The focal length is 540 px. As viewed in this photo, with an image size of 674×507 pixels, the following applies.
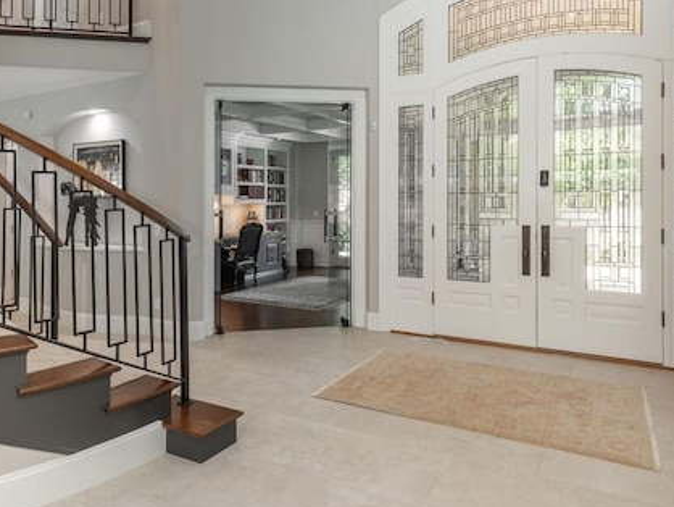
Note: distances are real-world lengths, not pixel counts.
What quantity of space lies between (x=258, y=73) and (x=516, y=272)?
3139 mm

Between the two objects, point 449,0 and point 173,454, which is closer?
point 173,454

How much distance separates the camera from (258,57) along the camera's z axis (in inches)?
210

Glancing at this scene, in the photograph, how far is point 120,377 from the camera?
3.63 m

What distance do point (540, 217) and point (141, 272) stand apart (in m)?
3.92

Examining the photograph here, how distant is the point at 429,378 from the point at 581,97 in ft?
9.20

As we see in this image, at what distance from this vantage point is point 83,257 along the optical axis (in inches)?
224

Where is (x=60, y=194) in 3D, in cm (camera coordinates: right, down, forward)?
(-312, -66, 578)

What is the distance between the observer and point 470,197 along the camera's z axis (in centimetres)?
548

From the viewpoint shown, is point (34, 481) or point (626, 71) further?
point (626, 71)

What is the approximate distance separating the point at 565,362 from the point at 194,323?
11.0ft

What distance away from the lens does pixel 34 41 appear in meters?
4.75

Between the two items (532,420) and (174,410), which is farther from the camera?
(532,420)

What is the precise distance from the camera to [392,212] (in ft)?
18.9

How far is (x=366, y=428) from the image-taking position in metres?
3.43

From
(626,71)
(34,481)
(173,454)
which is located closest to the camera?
(34,481)

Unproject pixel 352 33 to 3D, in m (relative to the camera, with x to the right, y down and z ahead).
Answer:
(0.15, -2.31, 5.59)

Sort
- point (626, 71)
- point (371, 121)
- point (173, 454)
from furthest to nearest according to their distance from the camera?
point (371, 121), point (626, 71), point (173, 454)

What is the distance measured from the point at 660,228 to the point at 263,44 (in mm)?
3902

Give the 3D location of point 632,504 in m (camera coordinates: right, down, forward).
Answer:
(1.31, 1.12, 2.75)

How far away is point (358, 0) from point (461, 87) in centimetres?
143

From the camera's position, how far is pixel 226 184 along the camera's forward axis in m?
9.49

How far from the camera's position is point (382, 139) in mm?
5732
